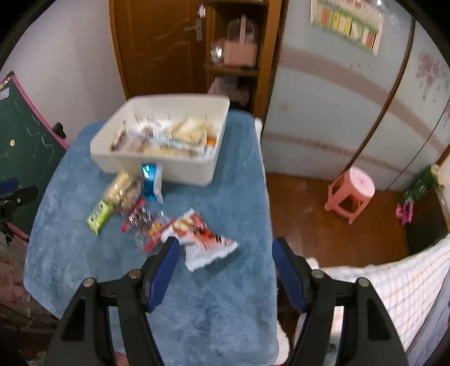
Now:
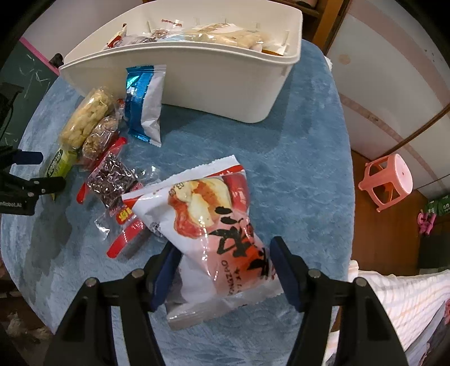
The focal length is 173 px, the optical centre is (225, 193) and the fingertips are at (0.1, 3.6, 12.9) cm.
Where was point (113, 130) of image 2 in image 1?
[138, 194]
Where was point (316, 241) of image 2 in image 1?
[244, 233]
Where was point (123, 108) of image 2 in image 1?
[141, 183]
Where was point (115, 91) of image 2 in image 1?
[134, 173]
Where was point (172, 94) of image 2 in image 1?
[165, 176]
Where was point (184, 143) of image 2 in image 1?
[174, 199]
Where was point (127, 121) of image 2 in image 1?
[145, 190]
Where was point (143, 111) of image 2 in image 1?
[154, 186]
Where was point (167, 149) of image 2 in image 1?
[167, 203]
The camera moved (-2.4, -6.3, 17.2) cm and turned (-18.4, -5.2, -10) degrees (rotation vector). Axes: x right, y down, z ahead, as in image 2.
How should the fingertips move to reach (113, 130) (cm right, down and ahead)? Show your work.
In image 1: (138, 194)
Lens distortion: too large to triangulate
Estimated depth ≈ 13.7 cm
Right of the camera ≈ -11.2 cm
Down from the camera ≈ -6.3 cm
Offset = (right, down, depth) − fingertips = (-11.2, -6.3, 13.7) − (0.1, 3.6, 12.9) = (-11.3, -9.9, 0.8) cm
Between the fingers? no
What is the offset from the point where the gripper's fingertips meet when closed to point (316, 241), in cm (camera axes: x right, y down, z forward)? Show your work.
In image 1: (244, 233)
Lens distortion: too large to triangulate
Estimated depth ≈ 13.5 cm
Right of the camera ≈ 8.2 cm
Down from the camera ≈ 4.3 cm
Offset = (right, down, depth) − fingertips = (8.2, 4.3, 13.5) − (0.1, 3.6, 12.9) = (8.1, 0.7, 0.6) cm
Between the fingers? no
